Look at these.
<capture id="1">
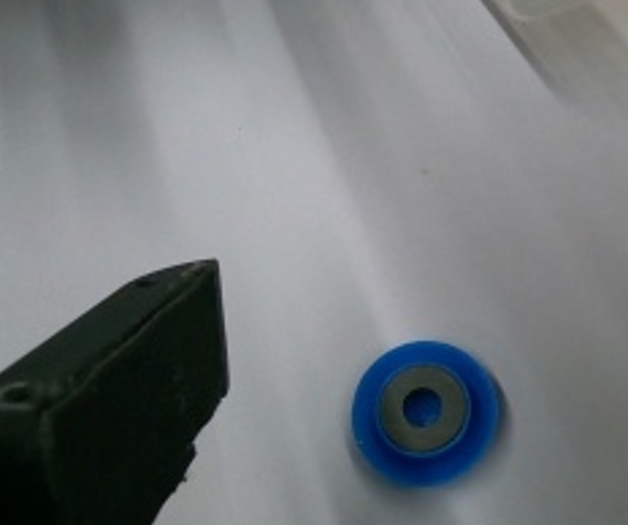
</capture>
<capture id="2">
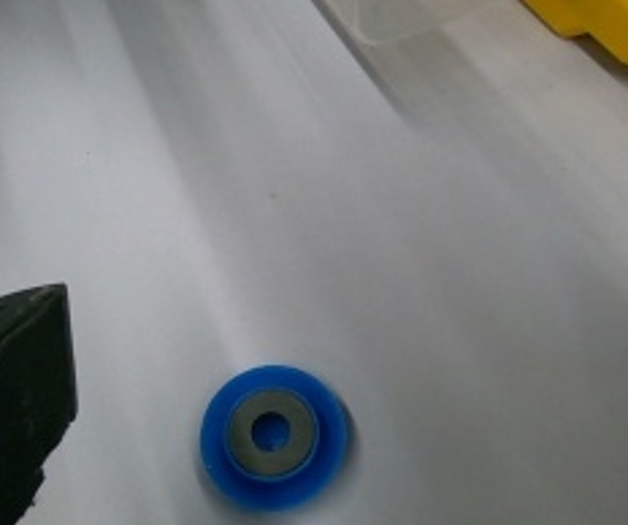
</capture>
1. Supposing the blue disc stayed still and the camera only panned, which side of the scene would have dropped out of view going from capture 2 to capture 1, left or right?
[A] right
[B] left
A
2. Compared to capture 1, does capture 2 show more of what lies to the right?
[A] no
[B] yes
B
